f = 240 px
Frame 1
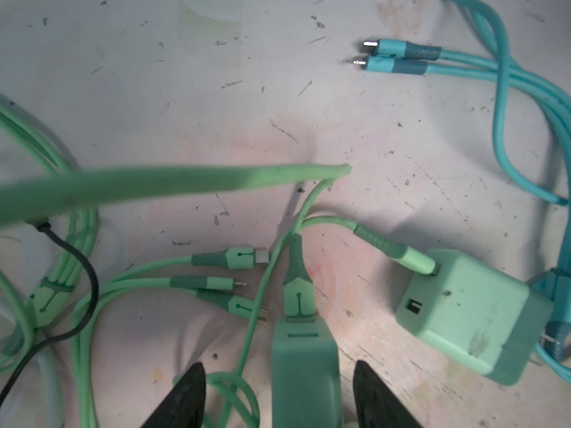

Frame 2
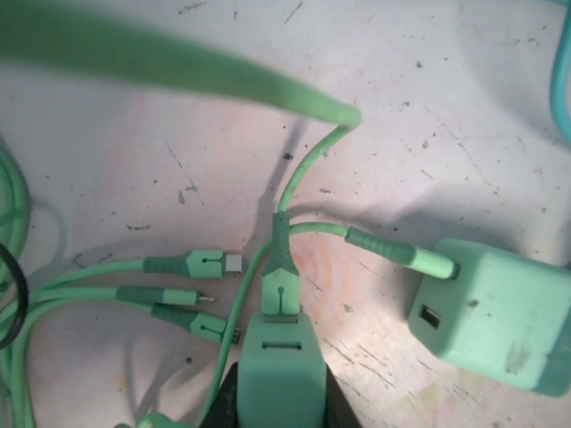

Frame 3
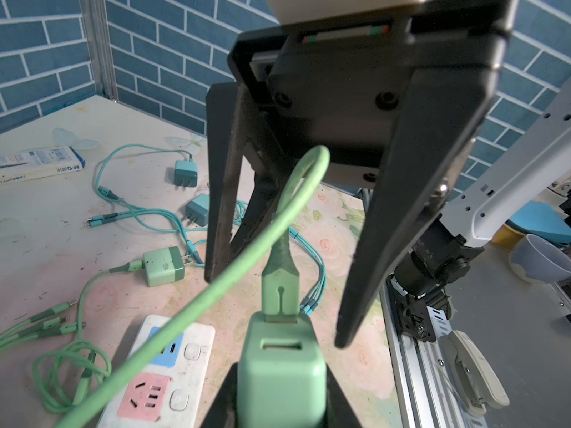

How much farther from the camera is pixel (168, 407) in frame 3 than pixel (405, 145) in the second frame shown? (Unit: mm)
102
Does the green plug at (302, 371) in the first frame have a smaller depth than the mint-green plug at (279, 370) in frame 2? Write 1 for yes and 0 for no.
0
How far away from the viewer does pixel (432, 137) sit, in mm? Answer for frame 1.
133
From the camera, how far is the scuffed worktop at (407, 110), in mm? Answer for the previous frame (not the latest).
101
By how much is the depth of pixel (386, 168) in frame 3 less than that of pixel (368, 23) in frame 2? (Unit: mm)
28
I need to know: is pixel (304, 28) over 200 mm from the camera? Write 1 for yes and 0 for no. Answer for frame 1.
0
